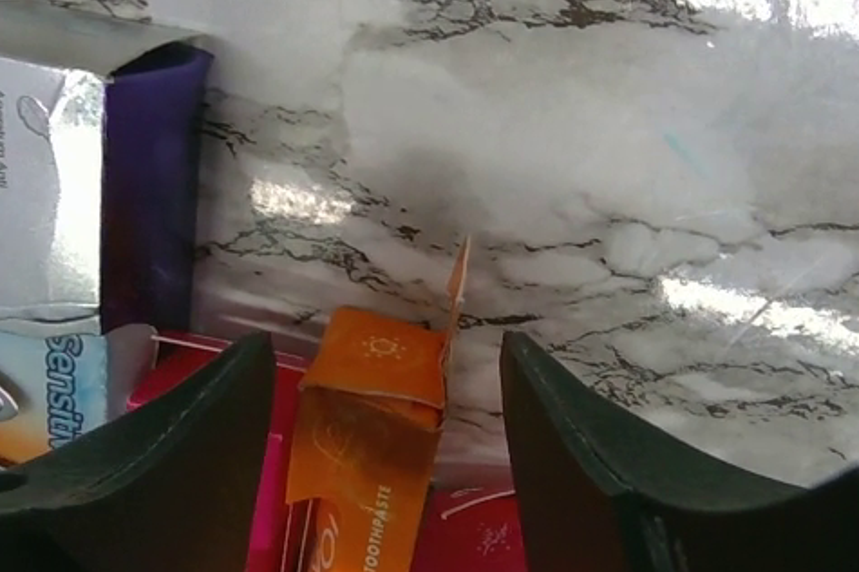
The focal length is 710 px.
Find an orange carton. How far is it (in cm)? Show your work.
Position in the image: (369, 420)
Edges: (293, 450), (431, 473)
Span in pixels = sqrt((431 - 293)**2 + (473 - 450)**2) = 140 px
Physical span ~ 3.1 cm
Depth = focal length * physical span / span in pixels = 710 * 3.1 / 140 = 15.7 cm
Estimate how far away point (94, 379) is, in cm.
15.5
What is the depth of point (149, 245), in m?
0.157
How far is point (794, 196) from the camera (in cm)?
15.0
